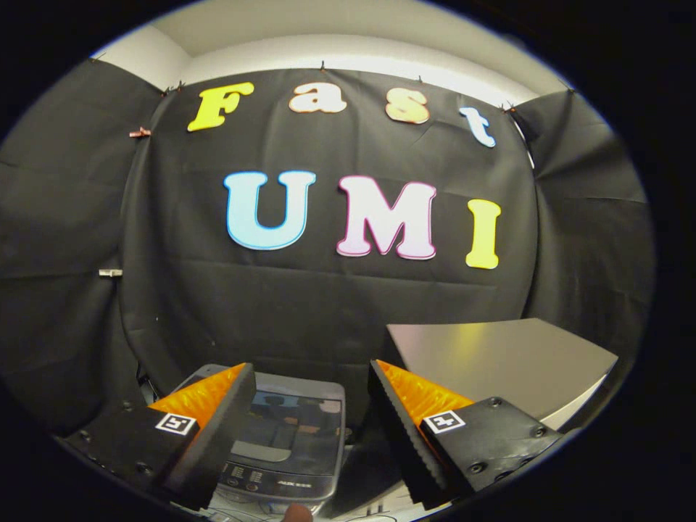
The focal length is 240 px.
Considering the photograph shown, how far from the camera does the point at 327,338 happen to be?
0.81 metres

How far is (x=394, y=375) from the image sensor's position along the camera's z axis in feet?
0.40

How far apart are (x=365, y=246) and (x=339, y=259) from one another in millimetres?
102

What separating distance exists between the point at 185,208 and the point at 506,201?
1.32 meters

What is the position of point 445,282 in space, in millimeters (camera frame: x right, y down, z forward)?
(372, 88, 844)

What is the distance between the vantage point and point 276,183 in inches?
30.44

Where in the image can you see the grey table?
[497, 359]

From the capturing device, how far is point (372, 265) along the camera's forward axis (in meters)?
0.82

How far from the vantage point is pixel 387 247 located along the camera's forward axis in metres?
0.83

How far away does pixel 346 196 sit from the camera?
0.81 metres

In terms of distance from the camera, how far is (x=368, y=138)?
80.2 cm

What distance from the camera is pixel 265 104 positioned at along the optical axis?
745 mm

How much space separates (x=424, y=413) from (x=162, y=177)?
112.9 cm

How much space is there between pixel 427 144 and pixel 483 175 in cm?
27.9

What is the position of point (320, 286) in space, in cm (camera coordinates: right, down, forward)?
(-9.5, 10.1, 80.6)

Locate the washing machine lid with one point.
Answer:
[294,420]
